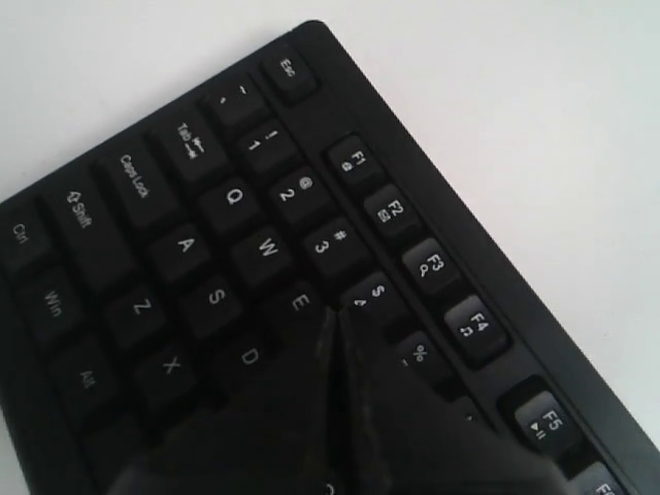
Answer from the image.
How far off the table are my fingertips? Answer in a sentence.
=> The drop is 3.3 centimeters.
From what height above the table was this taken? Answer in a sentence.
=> The camera is at 15.8 centimeters.
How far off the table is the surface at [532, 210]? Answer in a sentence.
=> Its height is 0.0 centimeters.
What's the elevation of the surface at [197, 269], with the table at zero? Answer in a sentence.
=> It's 1.7 centimeters up.
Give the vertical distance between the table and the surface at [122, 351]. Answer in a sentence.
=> It's 1.6 centimeters up.
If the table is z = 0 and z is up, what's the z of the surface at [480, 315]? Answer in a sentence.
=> Its height is 2.0 centimeters.
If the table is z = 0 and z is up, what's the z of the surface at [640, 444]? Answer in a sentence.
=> It's 1.9 centimeters up.
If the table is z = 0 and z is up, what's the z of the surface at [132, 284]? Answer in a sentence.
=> It's 1.6 centimeters up.
